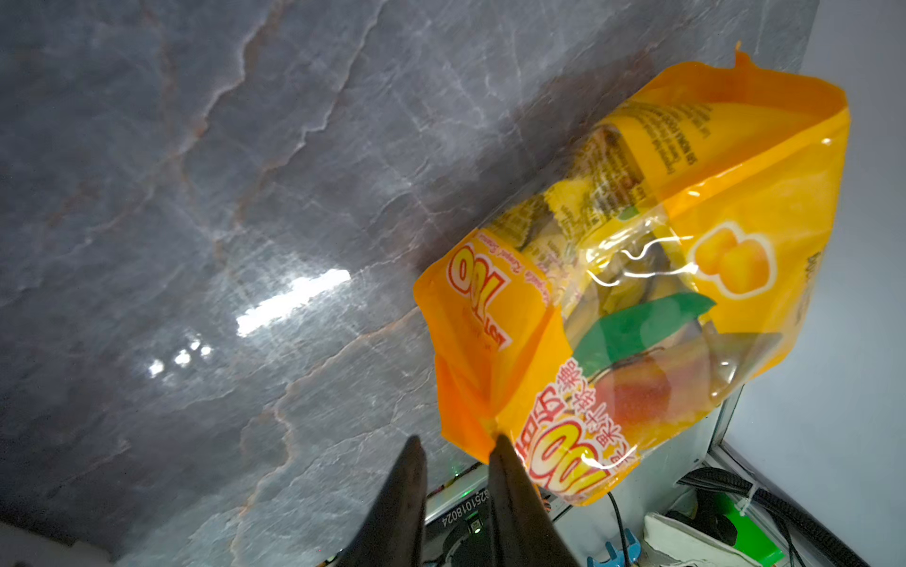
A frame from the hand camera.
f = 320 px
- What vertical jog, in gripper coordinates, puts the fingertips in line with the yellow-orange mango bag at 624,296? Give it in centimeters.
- 3.4cm up
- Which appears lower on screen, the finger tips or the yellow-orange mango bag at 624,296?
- the finger tips
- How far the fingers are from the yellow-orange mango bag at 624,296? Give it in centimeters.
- 7.4cm
